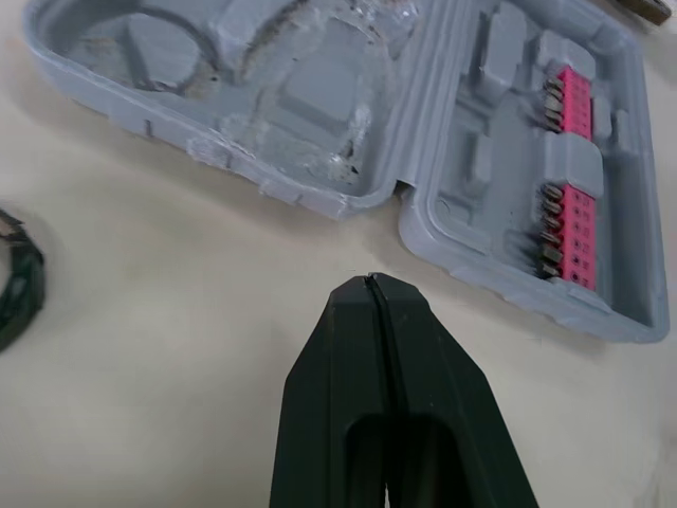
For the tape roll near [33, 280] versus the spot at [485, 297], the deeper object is the spot at [485, 297].
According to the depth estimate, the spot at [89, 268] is 12.8 cm from the camera.
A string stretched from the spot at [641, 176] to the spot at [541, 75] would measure 7.2 cm.
